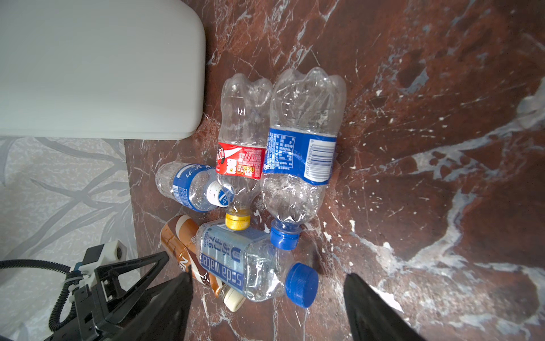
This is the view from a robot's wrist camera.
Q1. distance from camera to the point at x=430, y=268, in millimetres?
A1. 142 millimetres

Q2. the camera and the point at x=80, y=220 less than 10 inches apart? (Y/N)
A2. N

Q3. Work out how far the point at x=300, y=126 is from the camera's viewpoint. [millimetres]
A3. 161 millimetres

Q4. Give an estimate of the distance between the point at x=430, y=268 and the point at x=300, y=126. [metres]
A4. 0.139 metres

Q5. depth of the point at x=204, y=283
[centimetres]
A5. 27.5 centimetres

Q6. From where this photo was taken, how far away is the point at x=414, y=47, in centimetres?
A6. 14.4 centimetres

